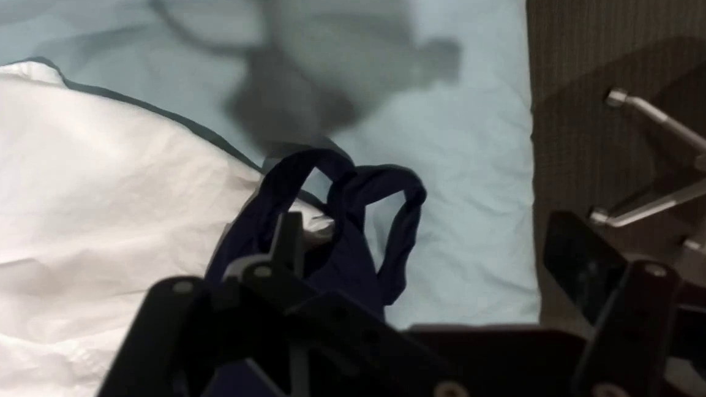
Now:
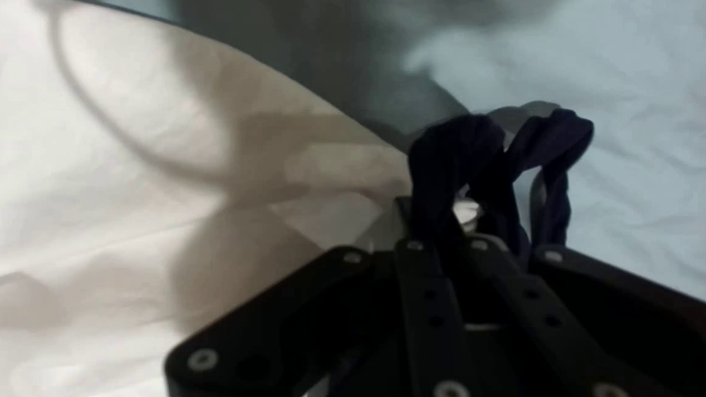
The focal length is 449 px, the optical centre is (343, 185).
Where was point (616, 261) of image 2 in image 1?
[440, 271]
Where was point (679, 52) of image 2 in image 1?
[485, 138]
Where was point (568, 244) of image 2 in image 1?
[407, 259]
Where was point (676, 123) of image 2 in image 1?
[483, 183]
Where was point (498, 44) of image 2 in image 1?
[360, 127]
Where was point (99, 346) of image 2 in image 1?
[82, 308]
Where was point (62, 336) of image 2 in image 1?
[59, 300]
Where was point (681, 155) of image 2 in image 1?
[488, 204]
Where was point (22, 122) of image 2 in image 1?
[37, 162]
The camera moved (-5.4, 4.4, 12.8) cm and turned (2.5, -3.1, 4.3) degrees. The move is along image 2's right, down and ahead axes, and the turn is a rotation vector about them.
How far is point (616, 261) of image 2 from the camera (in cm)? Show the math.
Same point in image 1: (440, 271)
Lens distortion: small
Corrected for the turn = (440, 271) rotated by (-2.5, 3.1, -4.3) degrees = (474, 284)
Parallax in x = 474 - 616 = -142 px
Pixels from centre = 474 - 343 = 131 px
Depth = (focal length * move right - pixels from centre * move ahead) / parallax = (449 * (-5.4) - 131 * 12.8) / (-142) = (-2424.6 - 1676.8) / (-142) = -4101.4 / (-142) = 28.9 cm
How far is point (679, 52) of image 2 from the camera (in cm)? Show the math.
Same point in image 1: (485, 138)
Lens distortion: small
Corrected for the turn = (485, 138) rotated by (-2.5, 3.1, -4.3) degrees = (508, 145)
Parallax in x = 508 - 679 = -171 px
Pixels from centre = 508 - 343 = 165 px
Depth = (focal length * move right - pixels from centre * move ahead) / parallax = (449 * (-5.4) - 165 * 12.8) / (-171) = (-2424.6 - 2112) / (-171) = -4536.6 / (-171) = 26.5 cm
